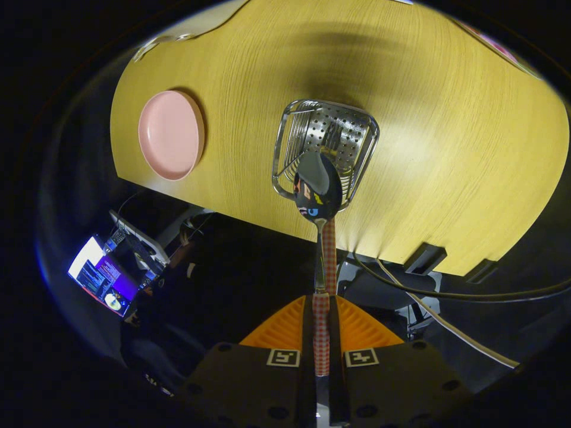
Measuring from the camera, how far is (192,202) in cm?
42.2

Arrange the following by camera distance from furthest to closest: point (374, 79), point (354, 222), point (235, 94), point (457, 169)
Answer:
point (354, 222), point (235, 94), point (457, 169), point (374, 79)

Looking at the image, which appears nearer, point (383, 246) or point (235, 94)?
point (235, 94)

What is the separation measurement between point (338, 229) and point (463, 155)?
0.796ft

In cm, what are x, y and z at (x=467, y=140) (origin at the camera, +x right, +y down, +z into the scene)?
(21.8, -11.3, 14.6)

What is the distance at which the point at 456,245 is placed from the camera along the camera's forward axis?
25.1 centimetres

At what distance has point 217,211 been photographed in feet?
1.341

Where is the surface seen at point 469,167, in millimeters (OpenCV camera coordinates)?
(239, -78, 166)

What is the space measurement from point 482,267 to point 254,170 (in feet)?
1.709

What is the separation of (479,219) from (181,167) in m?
0.563

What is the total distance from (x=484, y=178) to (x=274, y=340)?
324 millimetres

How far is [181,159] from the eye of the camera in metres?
0.337

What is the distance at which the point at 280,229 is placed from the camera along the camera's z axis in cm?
38.0

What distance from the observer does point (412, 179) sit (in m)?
0.217

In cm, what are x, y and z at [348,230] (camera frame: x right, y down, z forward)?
(10.7, 3.3, 31.6)

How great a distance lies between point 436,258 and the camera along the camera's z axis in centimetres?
27.0

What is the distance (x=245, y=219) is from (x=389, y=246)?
286 mm

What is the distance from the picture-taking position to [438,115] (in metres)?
0.147

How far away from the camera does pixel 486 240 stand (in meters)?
0.213

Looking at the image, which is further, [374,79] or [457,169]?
[457,169]

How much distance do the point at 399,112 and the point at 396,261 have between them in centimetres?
30.9

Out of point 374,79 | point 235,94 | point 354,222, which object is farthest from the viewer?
point 354,222

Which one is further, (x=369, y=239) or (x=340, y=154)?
(x=369, y=239)
